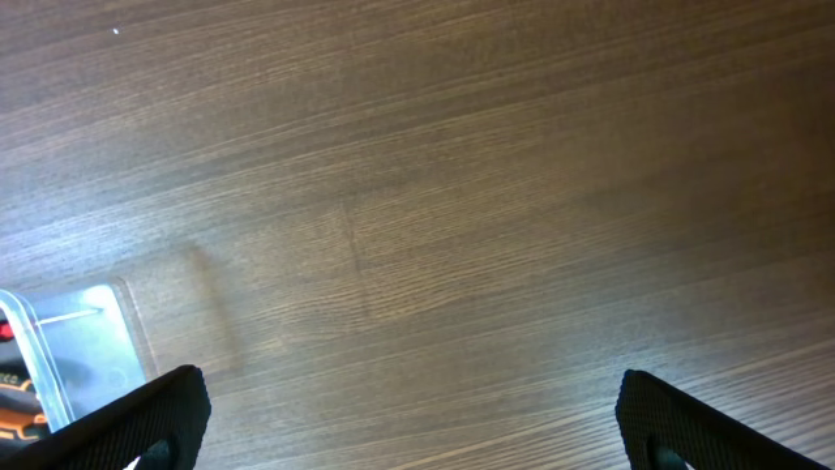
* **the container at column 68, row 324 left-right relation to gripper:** left
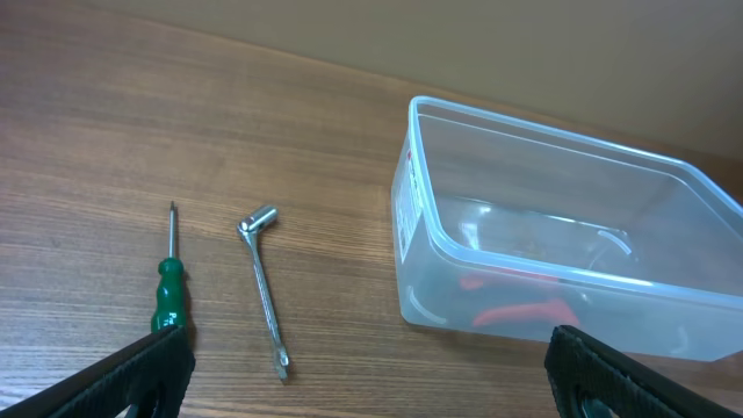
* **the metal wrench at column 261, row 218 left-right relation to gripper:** left
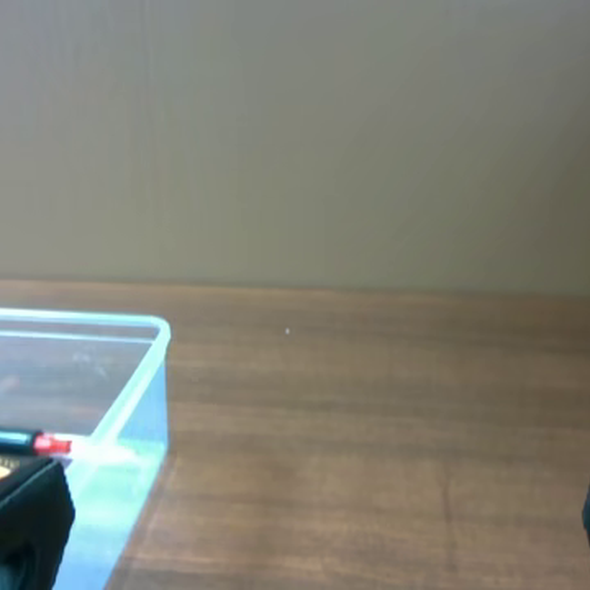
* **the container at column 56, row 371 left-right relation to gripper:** left
